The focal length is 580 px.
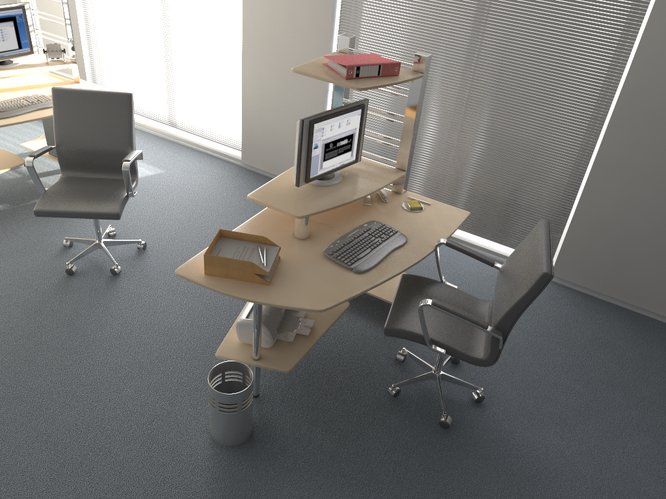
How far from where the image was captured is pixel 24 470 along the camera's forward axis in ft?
8.44

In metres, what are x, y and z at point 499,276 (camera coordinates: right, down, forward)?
(0.84, 0.14, 2.91)

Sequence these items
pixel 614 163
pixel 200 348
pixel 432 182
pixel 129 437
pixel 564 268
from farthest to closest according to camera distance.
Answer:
pixel 432 182
pixel 564 268
pixel 614 163
pixel 200 348
pixel 129 437

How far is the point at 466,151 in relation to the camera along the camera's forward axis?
4172 millimetres

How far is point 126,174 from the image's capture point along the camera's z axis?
3426 millimetres

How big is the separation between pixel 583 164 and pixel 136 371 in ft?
10.0

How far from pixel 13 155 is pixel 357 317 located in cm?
293

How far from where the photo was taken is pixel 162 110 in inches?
218

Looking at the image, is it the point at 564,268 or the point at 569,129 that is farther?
the point at 564,268

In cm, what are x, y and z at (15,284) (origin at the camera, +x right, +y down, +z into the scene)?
(-198, 22, 360)

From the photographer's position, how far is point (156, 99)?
551 cm

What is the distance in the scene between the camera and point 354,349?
11.2ft

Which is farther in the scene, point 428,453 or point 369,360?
point 369,360

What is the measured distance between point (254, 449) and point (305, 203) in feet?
4.09

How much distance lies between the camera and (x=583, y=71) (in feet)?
11.6

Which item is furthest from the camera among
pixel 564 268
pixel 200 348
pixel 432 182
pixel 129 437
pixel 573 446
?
pixel 432 182

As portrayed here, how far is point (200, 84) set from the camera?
16.9 feet

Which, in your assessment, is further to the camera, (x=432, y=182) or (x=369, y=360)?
(x=432, y=182)

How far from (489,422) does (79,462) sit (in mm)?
2026

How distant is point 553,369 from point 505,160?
1.48m

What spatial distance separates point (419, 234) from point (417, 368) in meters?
0.79

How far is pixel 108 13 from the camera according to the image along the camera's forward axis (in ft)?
17.4

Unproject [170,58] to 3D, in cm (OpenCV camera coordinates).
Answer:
(-146, -172, 517)
